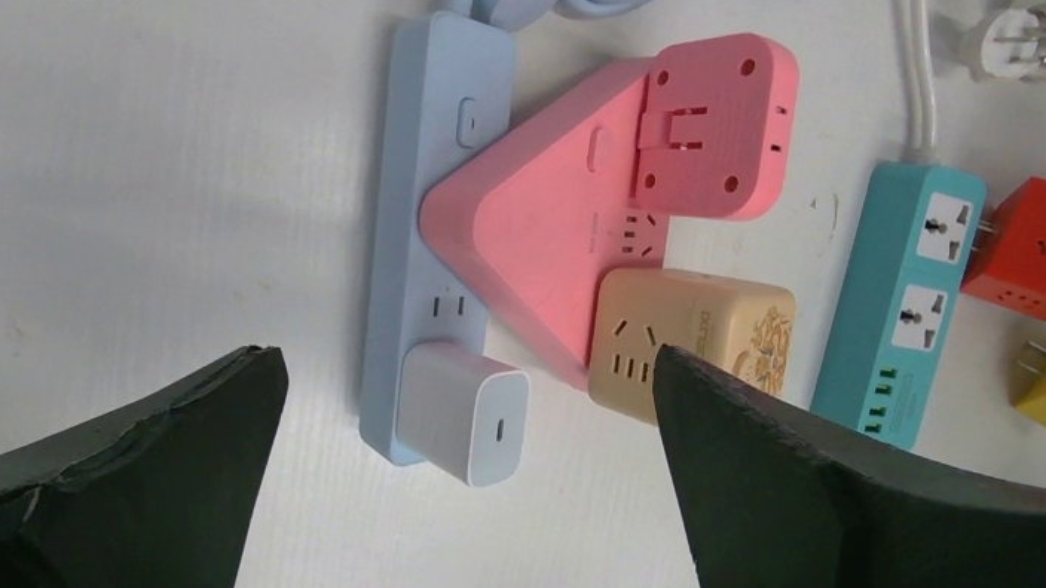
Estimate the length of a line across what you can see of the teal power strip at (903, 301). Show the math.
Actual span ≈ 5.8 cm
Edges: (842, 284), (951, 315)
Span in the image = √((951 - 842)² + (315 - 284)²) = 113 px
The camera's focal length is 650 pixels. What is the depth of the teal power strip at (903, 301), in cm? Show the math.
Depth = focal length · actual span / span in the image = 650 · 5.8 / 113 = 33.4 cm
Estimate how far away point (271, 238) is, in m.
0.263
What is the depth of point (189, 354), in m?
0.260
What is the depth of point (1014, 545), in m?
0.050
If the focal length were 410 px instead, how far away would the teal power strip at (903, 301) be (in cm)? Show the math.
Depth = focal length · actual span / span in the image = 410 · 5.8 / 113 = 21.0 cm
